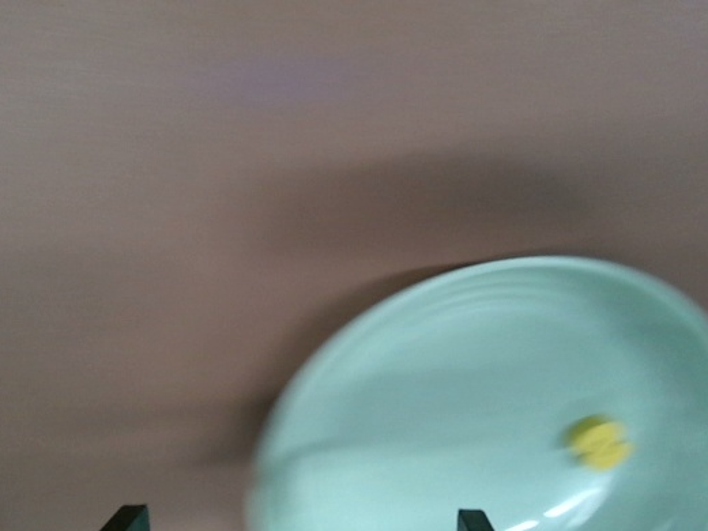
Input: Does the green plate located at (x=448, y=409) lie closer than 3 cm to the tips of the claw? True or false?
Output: False
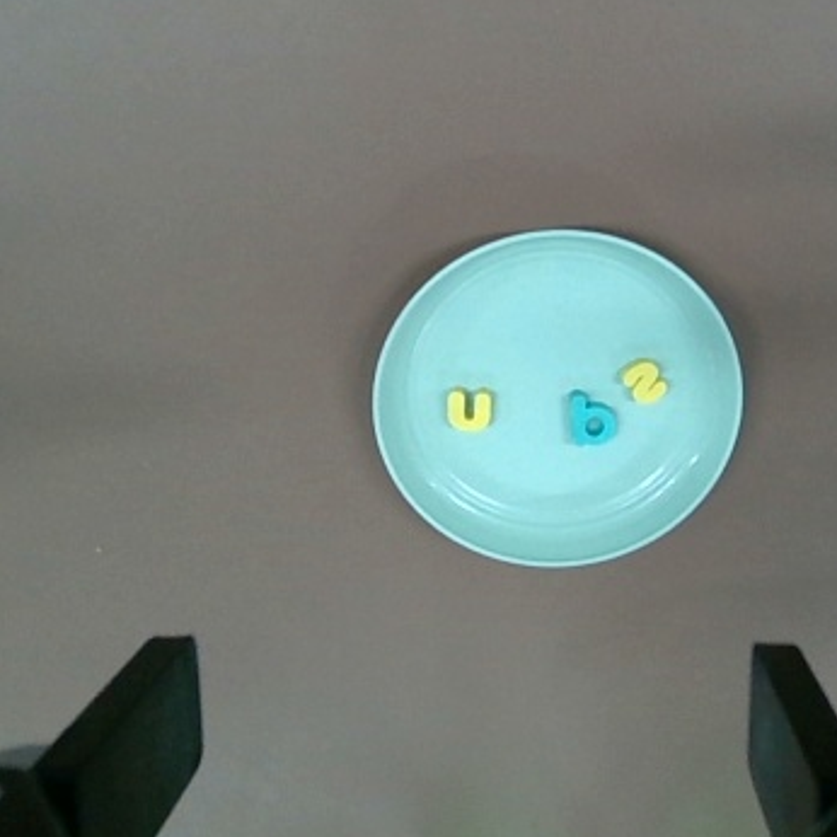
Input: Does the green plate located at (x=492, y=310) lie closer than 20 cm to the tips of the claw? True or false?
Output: False
